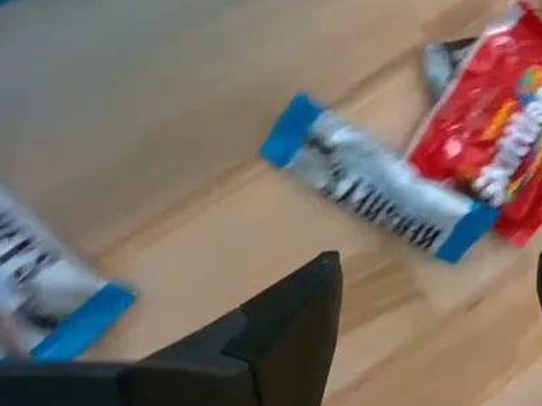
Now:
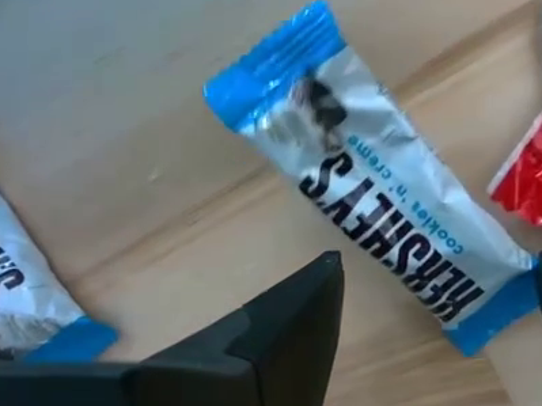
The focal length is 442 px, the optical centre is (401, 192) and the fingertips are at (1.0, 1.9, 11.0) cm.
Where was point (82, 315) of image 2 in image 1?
[105, 285]
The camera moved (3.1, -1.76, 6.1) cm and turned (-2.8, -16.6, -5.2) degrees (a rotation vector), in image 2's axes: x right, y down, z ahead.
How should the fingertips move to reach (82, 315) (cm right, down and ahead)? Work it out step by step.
In image 1: (105, 285)
Lens distortion: small
With the camera's turn undone = (105, 285) rotated by (2.8, 16.6, 5.2) degrees = (260, 234)
Parallax in x = 260 - 82 = 178 px
Pixels from centre = 260 - 401 = -141 px
Depth = (focal length * move right - pixels from centre * move ahead) / parallax = (442 * 3.1 - (-141) * 6.1) / 178 = (1370.2 - (-860.1)) / 178 = 2230.3 / 178 = 12.5 cm
Right of the camera ~ -9.2 cm
Down from the camera ~ 3.5 cm
From the fingertips = (right, down, depth) - fingertips = (-9.2, 3.5, 12.5) - (1.0, 1.9, 11.0) = (-10.2, 1.6, 1.5) cm
Between the fingers? no
